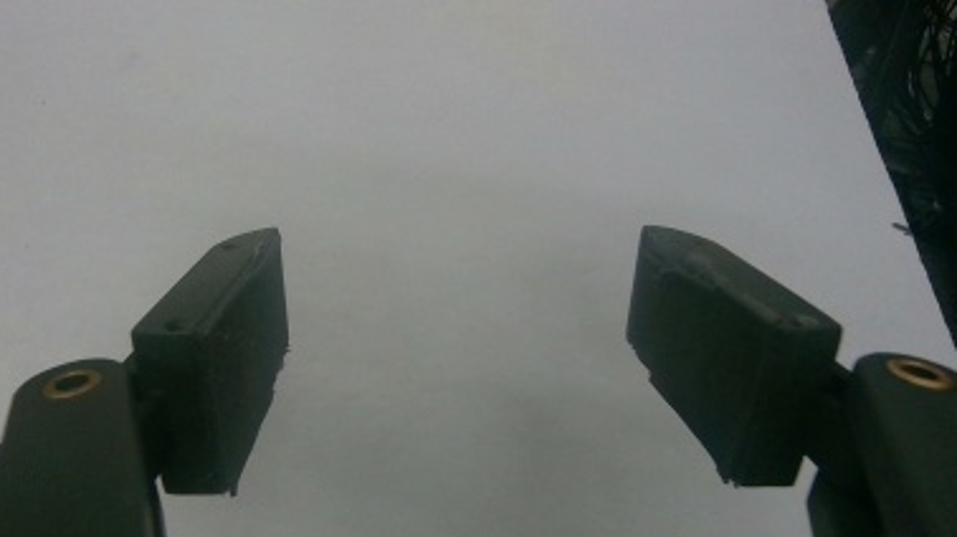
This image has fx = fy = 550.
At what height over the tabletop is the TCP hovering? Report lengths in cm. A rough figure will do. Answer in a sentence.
The drop is 2 centimetres.

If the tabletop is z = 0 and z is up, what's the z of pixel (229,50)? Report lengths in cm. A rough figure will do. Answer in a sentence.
Its height is 0 centimetres.

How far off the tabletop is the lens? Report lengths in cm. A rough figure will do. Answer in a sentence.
It's 12 centimetres up.

